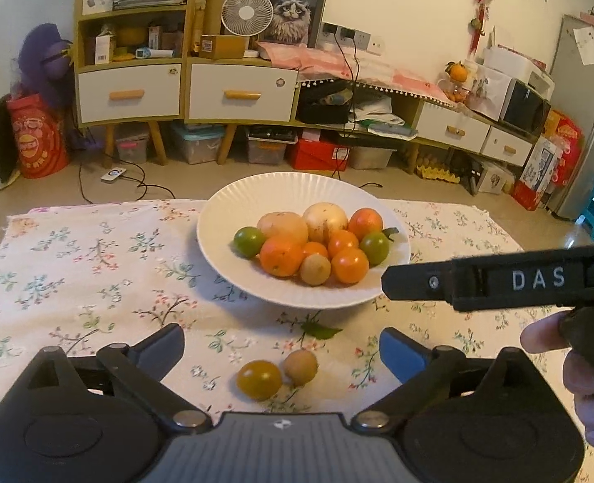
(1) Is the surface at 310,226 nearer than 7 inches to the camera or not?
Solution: no
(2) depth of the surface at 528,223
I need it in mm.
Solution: 1380 millimetres
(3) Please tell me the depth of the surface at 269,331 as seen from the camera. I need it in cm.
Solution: 25.1 centimetres
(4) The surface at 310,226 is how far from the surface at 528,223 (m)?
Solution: 1.670 metres
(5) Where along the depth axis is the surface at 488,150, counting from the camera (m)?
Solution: 1.347 metres
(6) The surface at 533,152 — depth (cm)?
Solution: 140.7 centimetres
